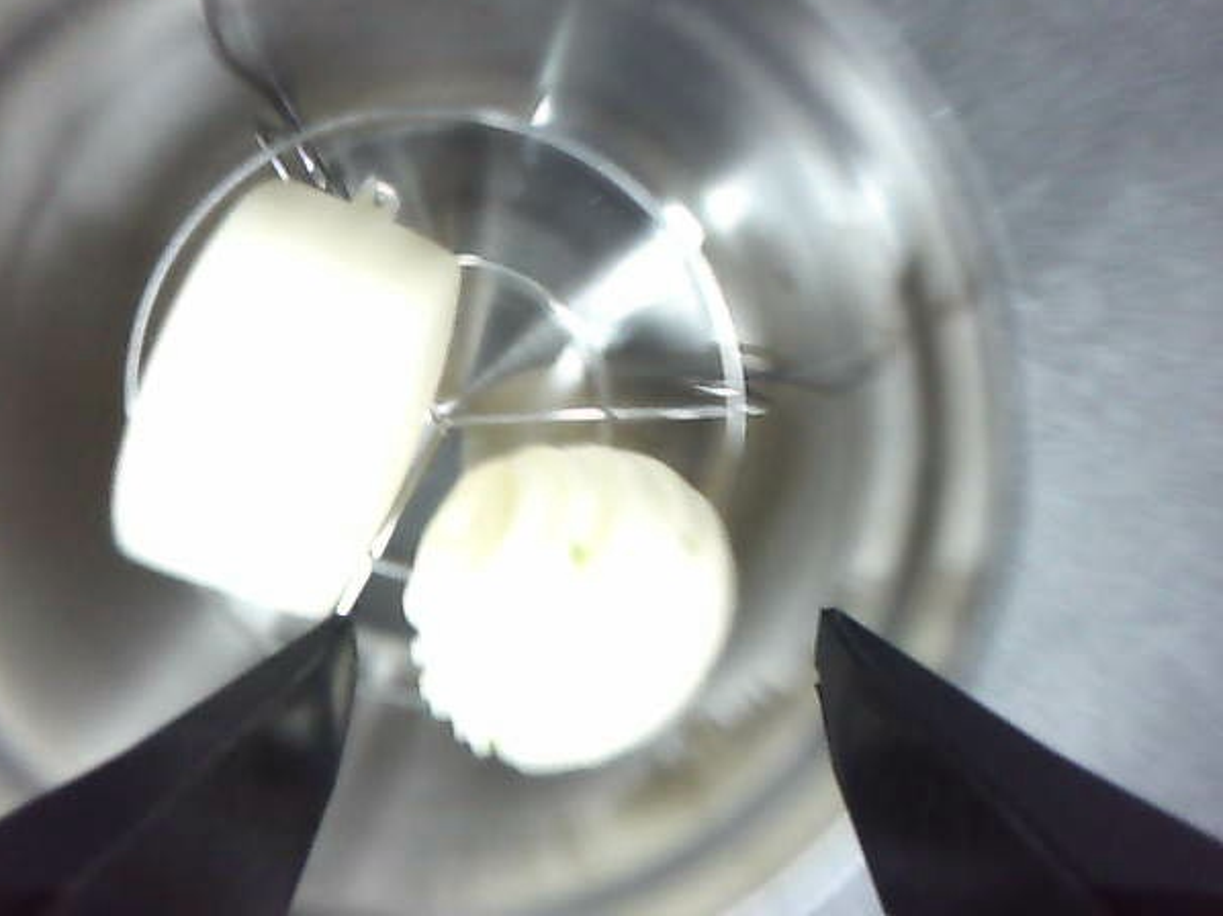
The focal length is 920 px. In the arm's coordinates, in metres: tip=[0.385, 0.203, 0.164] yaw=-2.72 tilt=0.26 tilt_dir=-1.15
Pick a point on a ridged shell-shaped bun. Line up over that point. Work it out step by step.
Ridged shell-shaped bun: at (573, 606)
Spot straight below the gripper: (590, 611)
Offset right in the image ≈ -0.003 m
Offset up in the image ≈ 0.001 m
Image right, in the arm's axes = (cos(yaw), sin(yaw)) = (cos(-2.72), sin(-2.72)) = (-0.912, -0.409)
Image up, in the arm's axes = (-sin(yaw), cos(yaw)) = (0.409, -0.912)
Move = offset right * image right + offset up * image up = -0.003 * (-0.912, -0.409) + 0.001 * (0.409, -0.912) = (0.003, 0.000) m
Target = tip + move = (0.385, 0.203) + (0.003, 0.000) = (0.388, 0.203) m
Distance to move = sqrt(0.003^2 + 0.000^2) = 0.003 m
Lined up before the move (within 0.02 m)? 0.003 < 0.02, so yes
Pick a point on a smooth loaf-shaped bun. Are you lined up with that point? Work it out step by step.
Smooth loaf-shaped bun: at (283, 426)
Spot straight below the gripper: (590, 611)
Offset right in the image ≈ -0.045 m
Offset up in the image ≈ 0.028 m
Image right, in the arm's axes = (cos(yaw), sin(yaw)) = (cos(-2.72), sin(-2.72)) = (-0.912, -0.409)
Image up, in the arm's axes = (-sin(yaw), cos(yaw)) = (0.409, -0.912)
Move = offset right * image right + offset up * image up = -0.045 * (-0.912, -0.409) + 0.028 * (0.409, -0.912) = (0.052, -0.007) m
Target = tip + move = (0.385, 0.203) + (0.052, -0.007) = (0.437, 0.196) m
Distance to move = sqrt(0.052^2 + (-0.007)^2) = 0.052 m
Lined up (within 0.02 m)? 0.052 >= 0.02, so no
